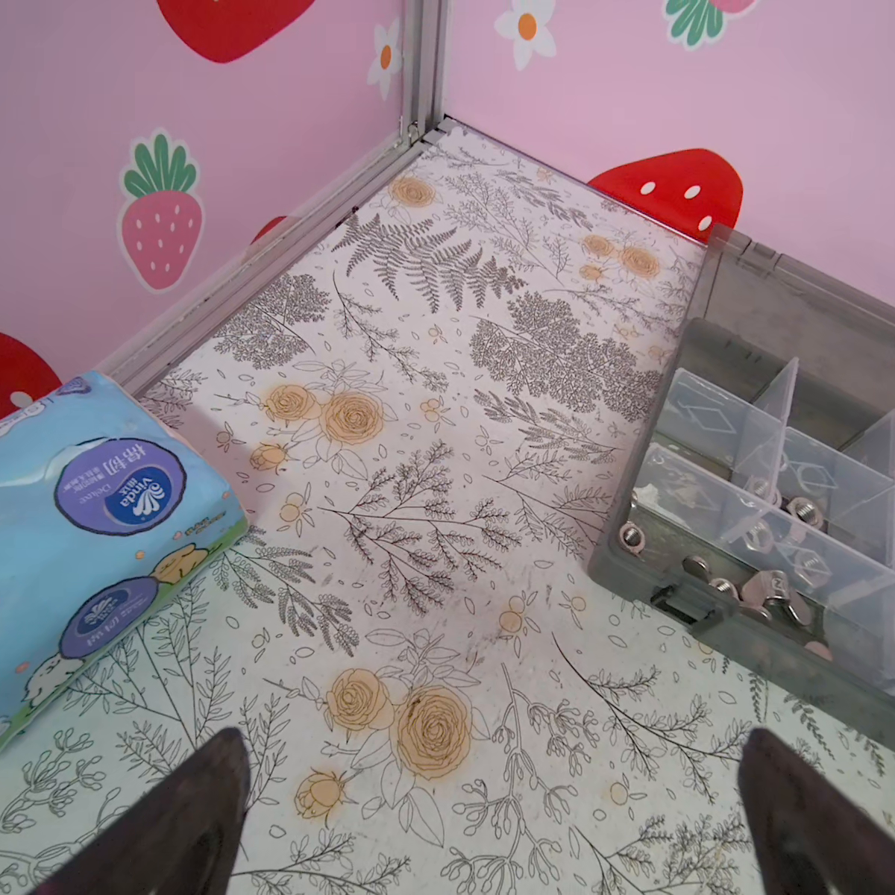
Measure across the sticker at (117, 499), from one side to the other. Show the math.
True size ≈ 4.2 cm
Opposite edges: (111, 534), (129, 438)
Apparent size = √((129 - 111)² + (534 - 438)²) = 98 px
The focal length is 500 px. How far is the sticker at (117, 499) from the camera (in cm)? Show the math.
Depth = focal length · true size / apparent size = 500 · 4.2 / 98 = 21.4 cm
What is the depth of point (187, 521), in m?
0.223
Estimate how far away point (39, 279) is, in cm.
29.5
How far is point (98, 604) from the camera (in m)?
0.205
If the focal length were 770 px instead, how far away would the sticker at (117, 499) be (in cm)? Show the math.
Depth = focal length · true size / apparent size = 770 · 4.2 / 98 = 33.0 cm
